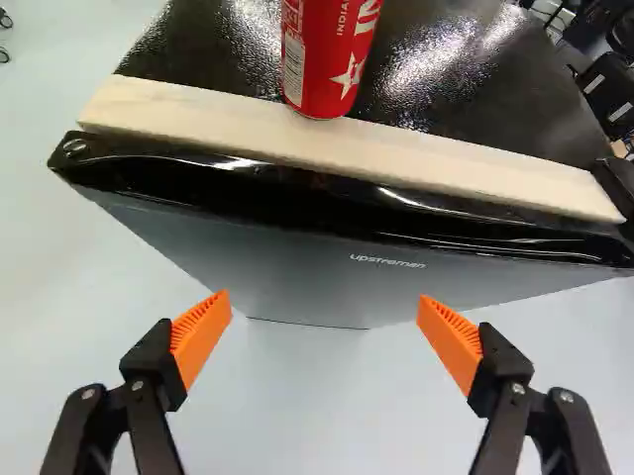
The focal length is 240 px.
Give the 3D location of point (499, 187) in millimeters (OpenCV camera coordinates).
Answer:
(139, -48, 189)

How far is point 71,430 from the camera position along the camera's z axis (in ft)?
0.273

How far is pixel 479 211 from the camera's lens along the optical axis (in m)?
0.184

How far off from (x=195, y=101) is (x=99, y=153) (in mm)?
75

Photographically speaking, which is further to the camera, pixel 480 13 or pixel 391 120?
pixel 480 13

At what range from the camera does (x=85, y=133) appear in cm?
15.7

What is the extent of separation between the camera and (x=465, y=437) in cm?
82.9

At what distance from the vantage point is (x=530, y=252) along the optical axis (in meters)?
0.197

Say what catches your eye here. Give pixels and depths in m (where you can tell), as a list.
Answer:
- pale wooden strip (347, 148): 0.182 m
- red drink can (331, 59)

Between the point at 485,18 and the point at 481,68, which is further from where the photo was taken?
the point at 485,18

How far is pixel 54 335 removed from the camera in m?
0.735

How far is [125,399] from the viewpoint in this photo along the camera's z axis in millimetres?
98

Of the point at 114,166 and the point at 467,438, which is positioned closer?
the point at 114,166

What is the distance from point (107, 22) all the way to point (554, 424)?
2.408m

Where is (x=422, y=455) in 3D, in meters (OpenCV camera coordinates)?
(0.322, 0.700, 0.786)

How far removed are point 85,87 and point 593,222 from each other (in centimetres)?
189.8

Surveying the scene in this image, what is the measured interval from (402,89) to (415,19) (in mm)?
145

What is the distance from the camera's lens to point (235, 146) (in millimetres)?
168
